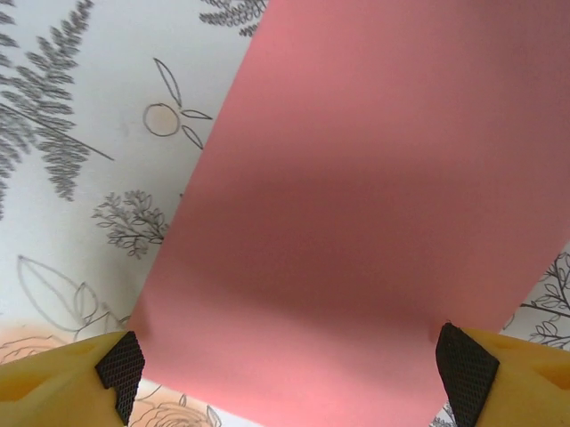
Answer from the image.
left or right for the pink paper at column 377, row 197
right
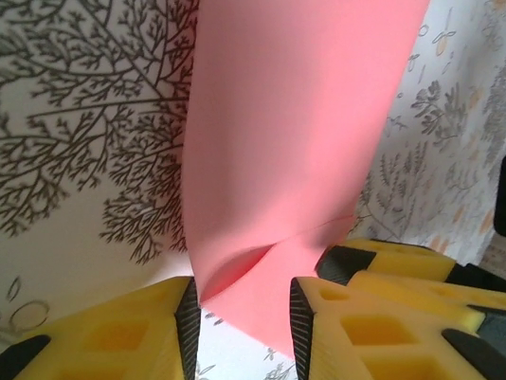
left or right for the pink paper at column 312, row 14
right
